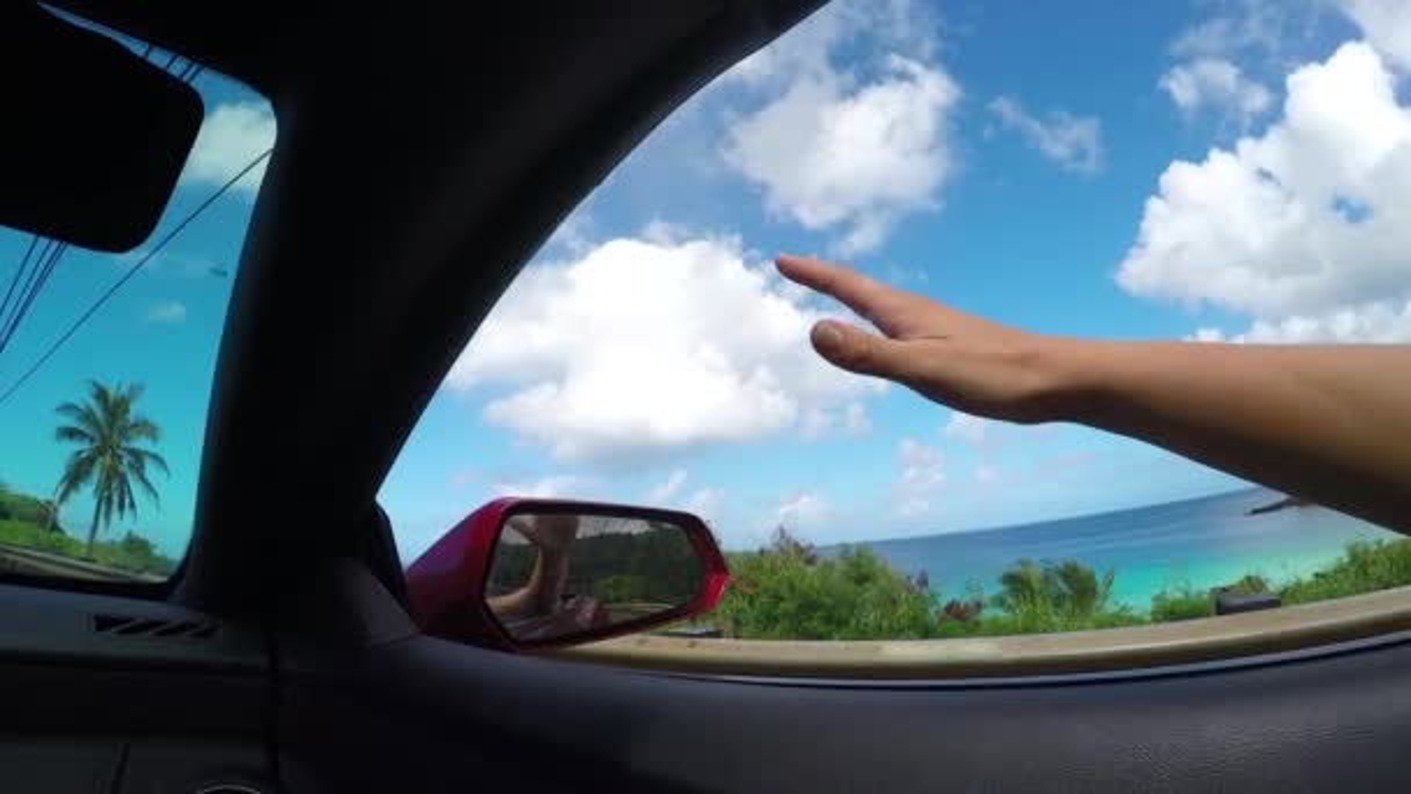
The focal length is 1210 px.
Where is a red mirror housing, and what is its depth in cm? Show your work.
Location: (502, 544)
Opposite edges: (407, 583), (722, 562)
Size in pixels = √((722 - 407)² + (583 - 562)²) = 316 px
True size ≈ 22.7 cm
Depth = focal length × true size / size in pixels = 1210 × 22.7 / 316 = 86.9 cm
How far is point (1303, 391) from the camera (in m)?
0.461
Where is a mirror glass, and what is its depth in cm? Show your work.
Location: (588, 572)
Opposite edges: (486, 583), (702, 565)
Size in pixels = √((702 - 486)² + (583 - 565)²) = 217 px
True size ≈ 16.2 cm
Depth = focal length × true size / size in pixels = 1210 × 16.2 / 217 = 90.3 cm
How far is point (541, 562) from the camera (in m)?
0.896
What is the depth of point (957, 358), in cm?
49.4
